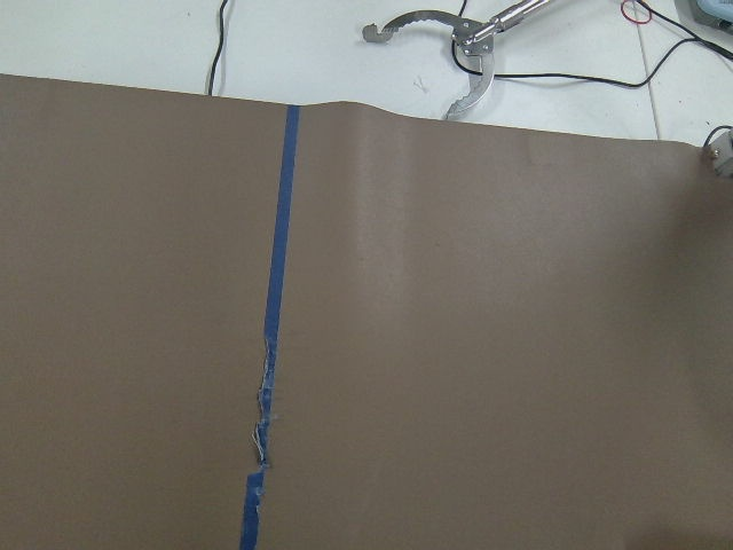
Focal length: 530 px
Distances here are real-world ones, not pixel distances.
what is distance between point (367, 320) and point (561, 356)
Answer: About 0.147 meters.
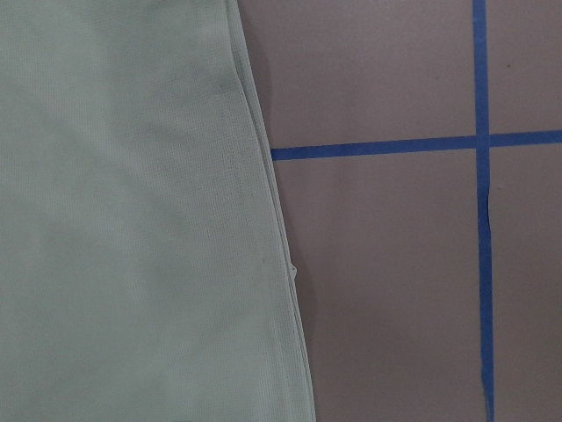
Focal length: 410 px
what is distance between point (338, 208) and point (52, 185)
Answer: About 0.246 meters.
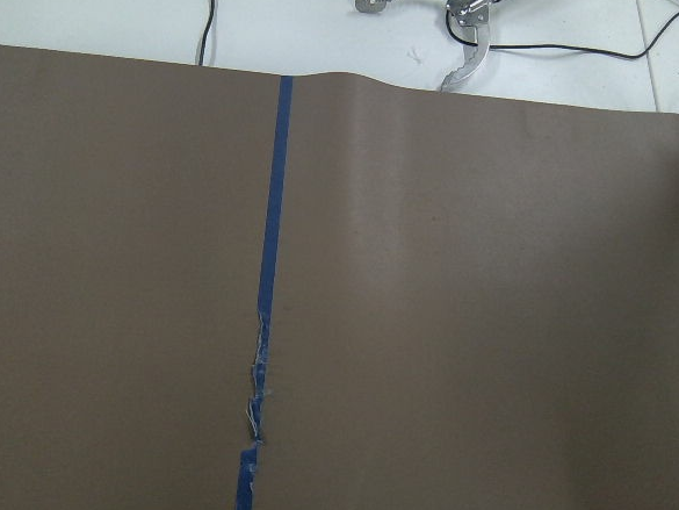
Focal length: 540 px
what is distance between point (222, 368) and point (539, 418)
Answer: About 0.217 meters.
